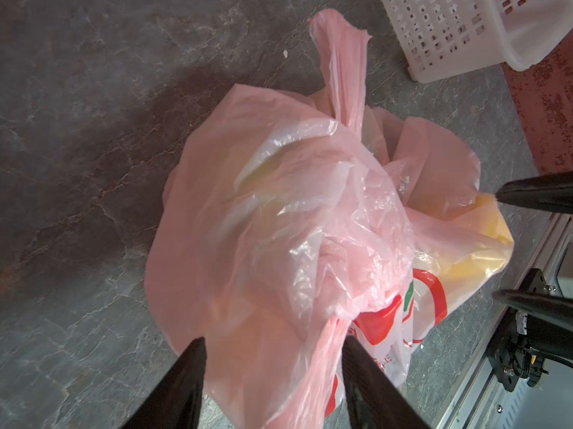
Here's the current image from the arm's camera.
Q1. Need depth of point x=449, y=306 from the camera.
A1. around 0.182 m

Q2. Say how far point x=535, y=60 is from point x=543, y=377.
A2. around 0.467 m

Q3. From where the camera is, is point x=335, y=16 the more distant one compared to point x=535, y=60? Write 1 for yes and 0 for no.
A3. 0

